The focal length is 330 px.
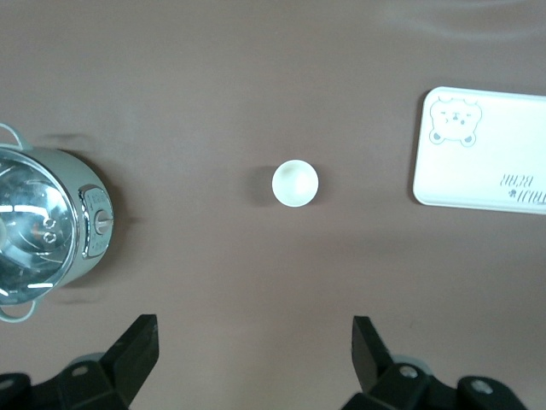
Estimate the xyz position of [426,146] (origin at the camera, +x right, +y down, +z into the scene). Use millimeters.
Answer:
(289, -119, 632)

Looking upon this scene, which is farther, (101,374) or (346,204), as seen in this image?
(346,204)

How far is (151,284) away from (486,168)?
2.276 ft

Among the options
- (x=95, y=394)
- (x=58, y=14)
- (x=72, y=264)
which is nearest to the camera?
(x=95, y=394)

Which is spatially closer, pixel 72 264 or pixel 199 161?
pixel 72 264

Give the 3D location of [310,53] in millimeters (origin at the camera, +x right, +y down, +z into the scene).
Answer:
(65, -286, 606)

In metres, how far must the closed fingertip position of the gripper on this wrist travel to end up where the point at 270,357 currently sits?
0.561

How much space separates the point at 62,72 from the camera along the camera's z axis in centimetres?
59.3

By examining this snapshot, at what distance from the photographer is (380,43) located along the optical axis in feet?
1.999

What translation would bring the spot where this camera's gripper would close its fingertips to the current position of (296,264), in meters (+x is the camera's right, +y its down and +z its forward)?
(0.051, 0.047, 0.487)

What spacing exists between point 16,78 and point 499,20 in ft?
2.926

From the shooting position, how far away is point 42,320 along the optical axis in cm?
64.4

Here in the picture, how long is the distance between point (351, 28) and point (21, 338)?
0.870m

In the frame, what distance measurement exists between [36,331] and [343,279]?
2.019 ft

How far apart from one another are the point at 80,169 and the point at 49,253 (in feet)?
0.497

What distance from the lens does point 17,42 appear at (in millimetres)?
584

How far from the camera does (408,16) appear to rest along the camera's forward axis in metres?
0.606

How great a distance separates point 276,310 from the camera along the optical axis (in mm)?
660

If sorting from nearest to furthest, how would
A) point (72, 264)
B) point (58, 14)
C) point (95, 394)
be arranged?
point (95, 394), point (72, 264), point (58, 14)

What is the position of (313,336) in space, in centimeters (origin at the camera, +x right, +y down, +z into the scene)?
(7.7, 26.0, 67.0)

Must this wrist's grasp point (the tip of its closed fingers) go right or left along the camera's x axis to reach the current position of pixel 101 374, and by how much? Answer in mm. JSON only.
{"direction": "left", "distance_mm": 46}

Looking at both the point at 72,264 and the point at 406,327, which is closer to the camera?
the point at 72,264

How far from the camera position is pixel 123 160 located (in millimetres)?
615

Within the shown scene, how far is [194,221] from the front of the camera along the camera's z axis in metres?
0.634

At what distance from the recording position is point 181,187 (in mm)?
626

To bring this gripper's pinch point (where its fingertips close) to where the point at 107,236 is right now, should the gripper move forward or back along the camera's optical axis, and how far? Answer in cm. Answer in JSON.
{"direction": "forward", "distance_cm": 40.9}

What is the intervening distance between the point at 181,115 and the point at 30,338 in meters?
0.530
